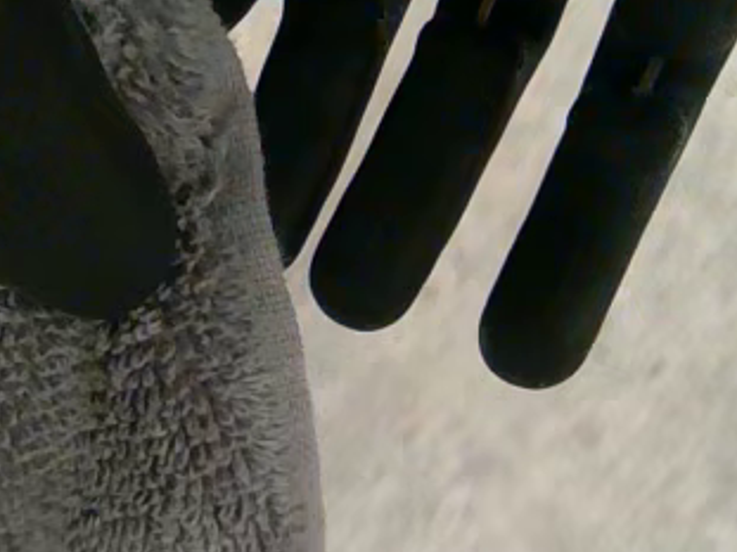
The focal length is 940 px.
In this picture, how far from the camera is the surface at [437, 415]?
24.4 in.
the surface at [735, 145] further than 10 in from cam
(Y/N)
Y.
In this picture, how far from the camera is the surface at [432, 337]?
24.8 in.
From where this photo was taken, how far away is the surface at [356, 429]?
25.0 in.
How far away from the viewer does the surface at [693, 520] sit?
21.9 in.
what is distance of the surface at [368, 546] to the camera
24.2 in.
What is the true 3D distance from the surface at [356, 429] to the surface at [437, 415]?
2.2 in.
